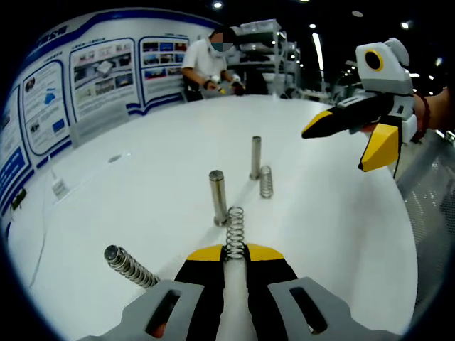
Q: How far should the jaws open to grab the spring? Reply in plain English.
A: The spring has a width of 0.7 inches.
